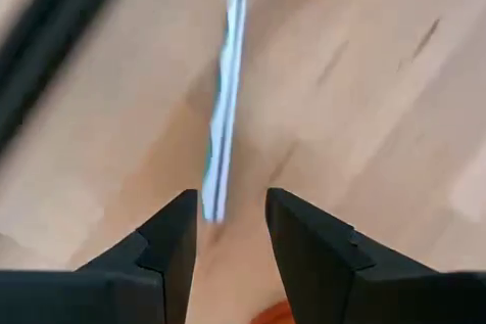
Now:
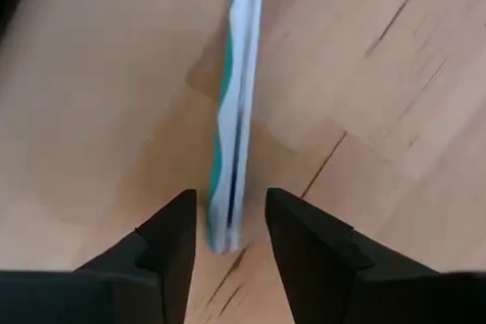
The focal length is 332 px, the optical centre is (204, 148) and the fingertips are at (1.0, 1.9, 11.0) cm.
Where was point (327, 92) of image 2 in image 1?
[287, 112]
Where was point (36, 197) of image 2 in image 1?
[73, 178]
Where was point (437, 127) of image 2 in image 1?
[366, 140]
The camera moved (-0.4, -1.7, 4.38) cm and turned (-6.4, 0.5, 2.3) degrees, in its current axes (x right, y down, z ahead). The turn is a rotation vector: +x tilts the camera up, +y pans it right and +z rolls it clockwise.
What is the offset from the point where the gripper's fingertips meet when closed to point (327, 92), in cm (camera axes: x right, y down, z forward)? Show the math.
In image 1: (287, 112)
Lens distortion: small
Without the rotation = (287, 112) rotated by (6.4, -0.5, -2.3) degrees = (283, 71)
Shift in x = 283 - 327 = -44 px
Pixels from centre = 283 - 204 = 79 px
Depth = (focal length · move right - pixels from centre · move ahead) / shift = (332 · (-0.4) - 79 · 4.38) / (-44) = (-132.8 - 346.02) / (-44) = -478.82 / (-44) = 10.9 cm
Right of the camera = (x - centre x) · depth / focal length = (327 - 204) · 10.9 / 332 = 4.0 cm
Down from the camera = (y - centre y) · depth / focal length = (92 - 148) · 10.9 / 332 = -1.8 cm
From the fingertips = (right, down, depth) - fingertips = (4.0, -1.8, 10.9) - (1.0, 1.9, 11.0) = (3.0, -3.7, -0.1) cm
Is that point where the fingertips would close? no
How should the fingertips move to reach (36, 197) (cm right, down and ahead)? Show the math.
In image 1: (73, 178)
Lens distortion: small
Without the rotation = (73, 178) rotated by (6.4, -0.5, -2.3) degrees = (71, 146)
Shift in y = 146 - 197 = -51 px
Pixels from centre = 146 - 148 = -2 px
Depth = (focal length · move down - pixels from centre · move ahead) / shift = (332 · (-1.7) - (-2) · 4.38) / (-51) = (-564.4 - (-8.76)) / (-51) = -555.64 / (-51) = 10.9 cm
Right of the camera = (x - centre x) · depth / focal length = (36 - 204) · 10.9 / 332 = -5.5 cm
Down from the camera = (y - centre y) · depth / focal length = (197 - 148) · 10.9 / 332 = 1.6 cm
From the fingertips = (right, down, depth) - fingertips = (-5.5, 1.6, 10.9) - (1.0, 1.9, 11.0) = (-6.5, -0.3, -0.1) cm
Is that point where the fingertips would close? no
